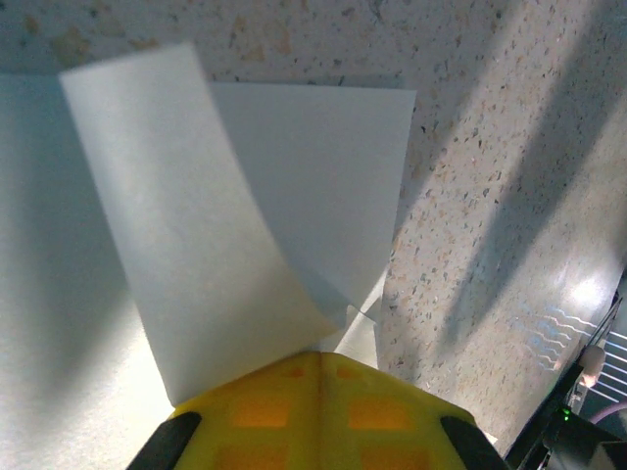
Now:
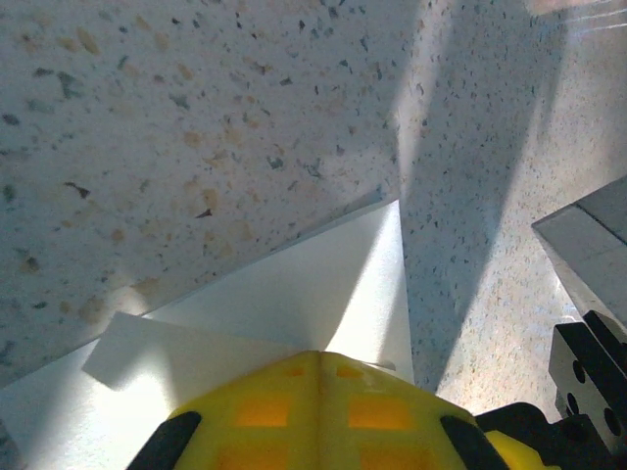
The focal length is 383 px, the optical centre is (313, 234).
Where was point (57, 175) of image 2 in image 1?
out of view
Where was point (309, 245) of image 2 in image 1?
[350, 98]
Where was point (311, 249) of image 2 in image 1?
[351, 103]
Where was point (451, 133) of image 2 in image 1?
[519, 44]
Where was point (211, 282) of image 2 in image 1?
[231, 87]
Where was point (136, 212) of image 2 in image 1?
out of view
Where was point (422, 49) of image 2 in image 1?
out of view
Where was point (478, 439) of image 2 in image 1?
on the gripper
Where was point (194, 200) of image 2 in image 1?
out of view
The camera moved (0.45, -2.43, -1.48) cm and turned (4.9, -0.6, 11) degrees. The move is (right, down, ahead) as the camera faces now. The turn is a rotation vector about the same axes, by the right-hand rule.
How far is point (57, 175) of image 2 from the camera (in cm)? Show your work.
Match in image 1: out of view, so can't triangulate
Estimated depth ≈ 5.6 cm
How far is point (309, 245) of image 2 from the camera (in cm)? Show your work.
Match in image 1: (350, 98)
Lens distortion: small
Without the rotation = (350, 98) rotated by (-4.9, 0.6, -11) degrees = (330, 129)
Disparity in y = 129 - 245 = -116 px
Pixels from centre = 129 - 234 = -105 px
Depth = (focal length · move down - pixels from centre · move ahead) / disparity = (383 · (-2.43) - (-105) · (-1.48)) / (-116) = (-930.69 - 155.4) / (-116) = -1086.09 / (-116) = 9.4 cm
